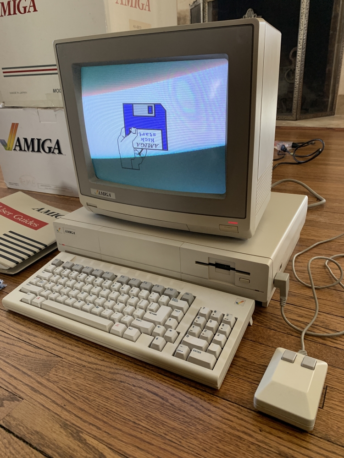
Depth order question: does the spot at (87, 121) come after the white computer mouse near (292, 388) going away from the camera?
yes

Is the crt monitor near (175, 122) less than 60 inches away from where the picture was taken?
yes

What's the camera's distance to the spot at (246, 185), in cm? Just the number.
78.4

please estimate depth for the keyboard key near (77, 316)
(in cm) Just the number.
79.5

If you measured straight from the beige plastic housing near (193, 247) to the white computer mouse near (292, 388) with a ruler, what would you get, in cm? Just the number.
29.1

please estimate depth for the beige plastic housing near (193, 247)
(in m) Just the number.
0.845

